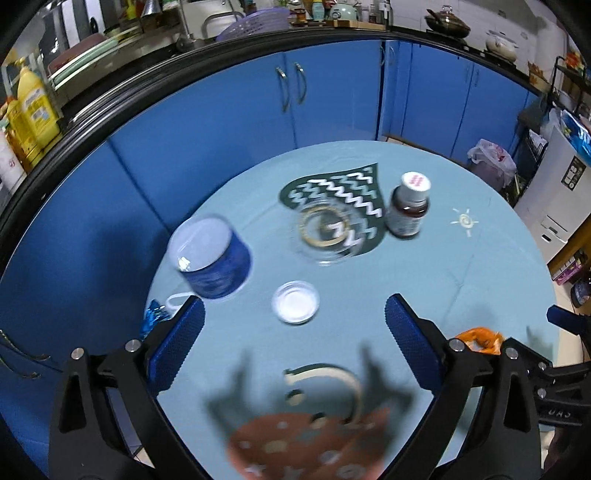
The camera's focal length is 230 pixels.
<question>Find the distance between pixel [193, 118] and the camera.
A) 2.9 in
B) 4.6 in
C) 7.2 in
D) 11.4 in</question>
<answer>D</answer>
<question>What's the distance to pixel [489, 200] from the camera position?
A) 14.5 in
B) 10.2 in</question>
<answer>B</answer>
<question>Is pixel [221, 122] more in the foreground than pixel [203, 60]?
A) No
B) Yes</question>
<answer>A</answer>
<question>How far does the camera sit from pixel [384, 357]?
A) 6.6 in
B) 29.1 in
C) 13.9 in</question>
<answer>A</answer>
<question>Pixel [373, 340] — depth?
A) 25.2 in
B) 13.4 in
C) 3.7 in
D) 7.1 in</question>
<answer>D</answer>
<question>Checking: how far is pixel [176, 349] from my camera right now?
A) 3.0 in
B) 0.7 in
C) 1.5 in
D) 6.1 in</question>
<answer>A</answer>
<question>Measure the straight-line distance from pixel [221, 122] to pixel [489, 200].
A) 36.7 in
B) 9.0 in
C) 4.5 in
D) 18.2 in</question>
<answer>D</answer>
